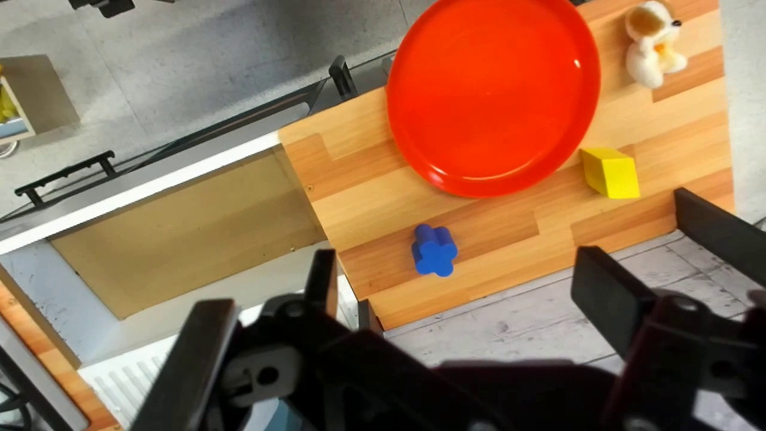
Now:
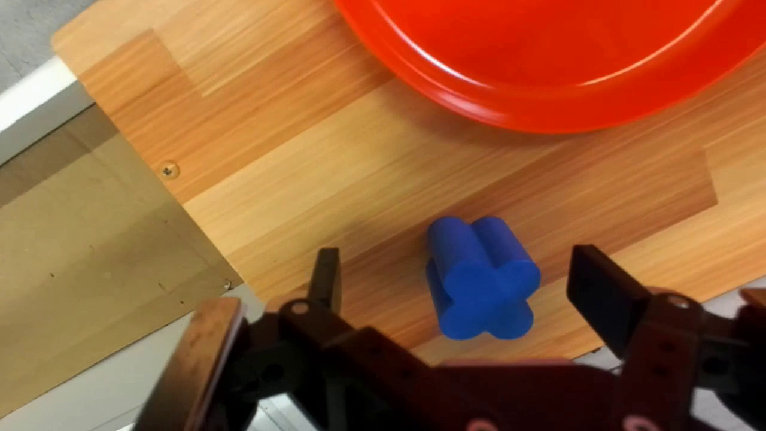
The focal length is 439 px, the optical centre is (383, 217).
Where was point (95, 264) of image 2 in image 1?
[223, 226]
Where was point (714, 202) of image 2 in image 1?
[538, 233]
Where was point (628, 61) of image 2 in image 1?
[501, 173]
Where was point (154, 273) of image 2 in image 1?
[254, 235]
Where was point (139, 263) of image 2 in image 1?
[248, 228]
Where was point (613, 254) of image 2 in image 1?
[494, 250]
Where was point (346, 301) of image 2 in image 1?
[373, 257]
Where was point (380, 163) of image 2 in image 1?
[399, 197]
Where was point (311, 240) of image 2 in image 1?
[362, 226]
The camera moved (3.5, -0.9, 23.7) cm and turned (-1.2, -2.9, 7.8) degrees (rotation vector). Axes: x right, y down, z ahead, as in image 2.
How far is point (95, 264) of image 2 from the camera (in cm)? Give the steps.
Same point in image 1: (223, 226)
Lens distortion: small
Without the rotation = (223, 226) rotated by (1.2, 2.9, -7.8) degrees = (250, 237)
Parallax in x = 250 - 95 = 155 px
Pixels from centre = 250 - 383 = -133 px
Depth = (focal length × move right - pixels from centre × move ahead) / parallax = (439 × 3.5 - (-133) × 23.7) / 155 = (1536.5 - (-3152.1)) / 155 = 4688.6 / 155 = 30.2 cm
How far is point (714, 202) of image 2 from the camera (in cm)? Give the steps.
Same point in image 1: (538, 233)
Lens distortion: small
Without the rotation = (538, 233) rotated by (1.2, 2.9, -7.8) degrees = (564, 201)
Parallax in x = 564 - 714 = -150 px
Pixels from centre = 564 - 383 = 181 px
Depth = (focal length × move right - pixels from centre × move ahead) / parallax = (439 × 3.5 - 181 × 23.7) / (-150) = (1536.5 - 4289.7) / (-150) = -2753.2 / (-150) = 18.4 cm
